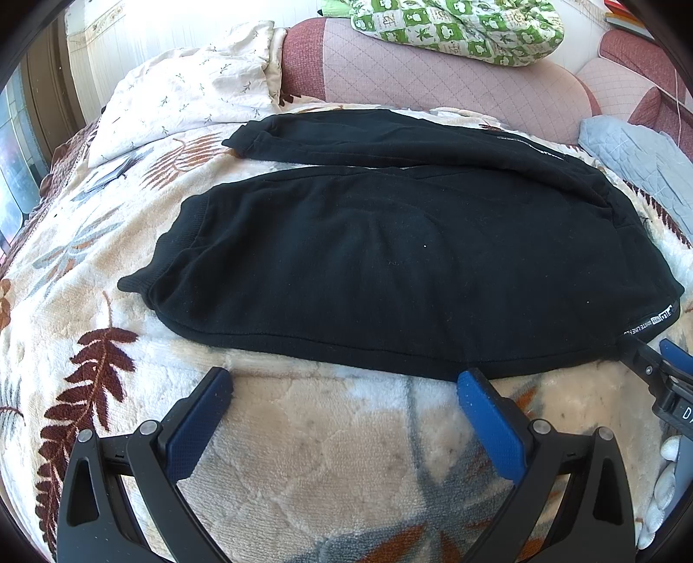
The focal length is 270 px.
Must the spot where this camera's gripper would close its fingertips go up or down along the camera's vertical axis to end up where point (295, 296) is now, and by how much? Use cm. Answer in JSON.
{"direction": "up", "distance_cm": 3.2}

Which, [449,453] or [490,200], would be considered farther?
[490,200]

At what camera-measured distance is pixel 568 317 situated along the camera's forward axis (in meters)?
0.115

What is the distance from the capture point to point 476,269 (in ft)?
0.454

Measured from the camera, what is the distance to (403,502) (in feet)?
0.245

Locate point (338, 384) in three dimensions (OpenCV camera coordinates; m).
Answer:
(-0.003, 0.038, 0.105)

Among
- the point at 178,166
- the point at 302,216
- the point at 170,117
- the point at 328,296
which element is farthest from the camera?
the point at 170,117

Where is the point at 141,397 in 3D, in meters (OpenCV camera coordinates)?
(-0.099, 0.052, 0.093)

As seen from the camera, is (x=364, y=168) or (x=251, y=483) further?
(x=364, y=168)

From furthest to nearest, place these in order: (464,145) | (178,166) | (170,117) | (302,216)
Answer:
1. (170,117)
2. (178,166)
3. (464,145)
4. (302,216)

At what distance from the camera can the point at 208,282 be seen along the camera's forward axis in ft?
0.411

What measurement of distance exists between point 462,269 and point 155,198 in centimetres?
24.6

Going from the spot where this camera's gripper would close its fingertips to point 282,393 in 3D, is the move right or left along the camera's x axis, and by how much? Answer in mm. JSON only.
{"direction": "left", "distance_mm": 26}

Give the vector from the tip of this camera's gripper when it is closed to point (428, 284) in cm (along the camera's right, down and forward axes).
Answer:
(4.3, -3.8, 0.1)

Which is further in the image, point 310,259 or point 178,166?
point 178,166

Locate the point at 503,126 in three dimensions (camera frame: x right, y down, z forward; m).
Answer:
(0.297, -0.310, 0.362)

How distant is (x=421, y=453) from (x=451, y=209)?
15.4cm

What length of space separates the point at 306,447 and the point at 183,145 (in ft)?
1.283

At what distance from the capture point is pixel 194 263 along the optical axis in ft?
0.418

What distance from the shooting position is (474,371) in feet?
0.324

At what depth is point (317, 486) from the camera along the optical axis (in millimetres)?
79

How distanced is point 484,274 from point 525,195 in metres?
0.126

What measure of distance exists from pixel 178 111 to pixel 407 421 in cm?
47.5

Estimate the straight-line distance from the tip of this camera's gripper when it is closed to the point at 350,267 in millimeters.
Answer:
48

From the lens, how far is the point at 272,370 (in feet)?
0.355

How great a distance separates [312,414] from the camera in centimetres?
9.7

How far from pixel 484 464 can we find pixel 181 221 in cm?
22.6
